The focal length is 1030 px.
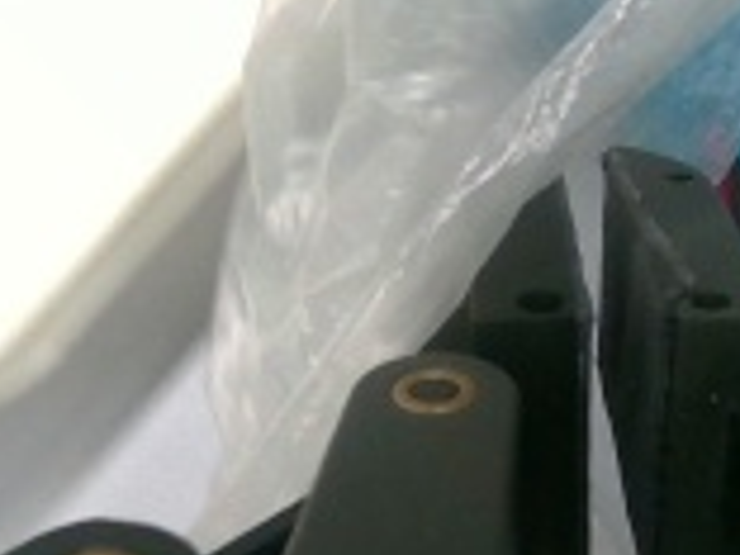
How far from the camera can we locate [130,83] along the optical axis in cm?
17.4

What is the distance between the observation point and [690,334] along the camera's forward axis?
77mm

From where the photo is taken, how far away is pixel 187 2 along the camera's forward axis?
17.6cm

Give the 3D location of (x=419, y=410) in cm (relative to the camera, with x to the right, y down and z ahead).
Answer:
(0.4, 1.0, 7.5)

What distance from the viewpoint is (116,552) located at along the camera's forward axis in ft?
0.217

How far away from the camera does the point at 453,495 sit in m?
0.065

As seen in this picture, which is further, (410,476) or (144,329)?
(144,329)

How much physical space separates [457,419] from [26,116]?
0.412 ft

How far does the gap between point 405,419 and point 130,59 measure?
0.119 m

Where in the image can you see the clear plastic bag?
(457, 49)

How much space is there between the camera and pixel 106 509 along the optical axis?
0.513ft

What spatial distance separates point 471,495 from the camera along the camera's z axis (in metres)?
0.065

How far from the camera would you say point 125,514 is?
0.509ft

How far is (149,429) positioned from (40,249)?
1.35 inches

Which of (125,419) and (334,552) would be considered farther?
(125,419)

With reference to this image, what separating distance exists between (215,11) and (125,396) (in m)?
0.064

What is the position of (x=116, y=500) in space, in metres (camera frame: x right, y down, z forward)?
(-0.036, 0.032, 0.156)

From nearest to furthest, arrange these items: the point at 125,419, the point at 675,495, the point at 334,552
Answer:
the point at 334,552, the point at 675,495, the point at 125,419
